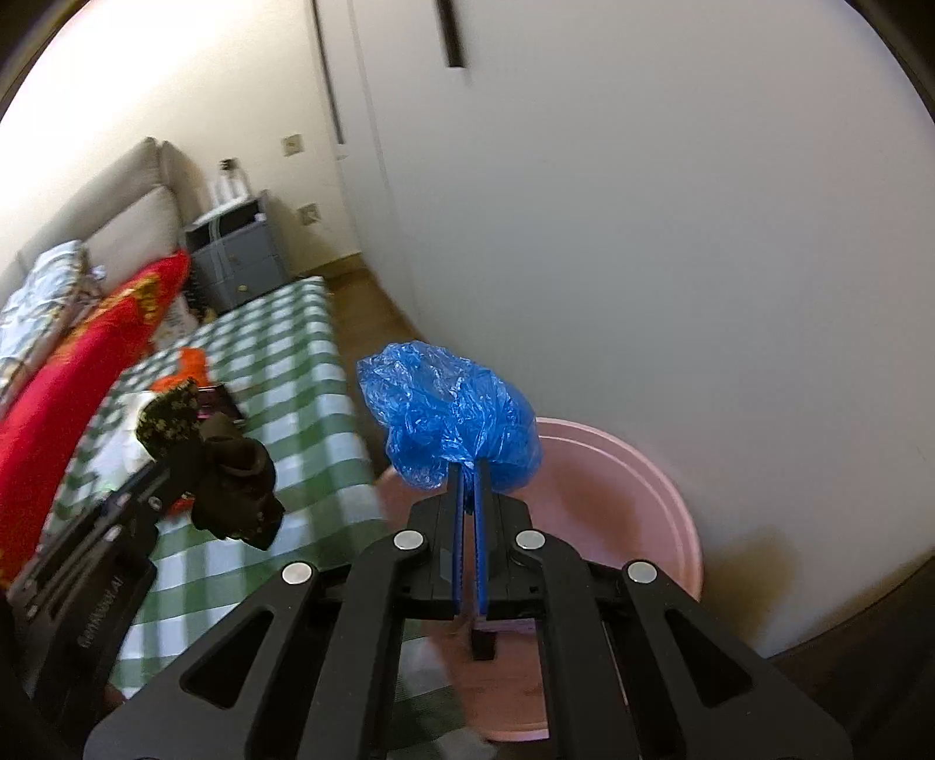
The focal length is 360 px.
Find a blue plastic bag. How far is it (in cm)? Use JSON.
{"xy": [443, 407], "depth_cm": 13.2}
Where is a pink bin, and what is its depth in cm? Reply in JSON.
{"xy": [595, 491], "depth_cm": 29.2}
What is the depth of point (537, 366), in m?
0.376
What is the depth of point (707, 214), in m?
0.133
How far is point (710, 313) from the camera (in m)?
0.157
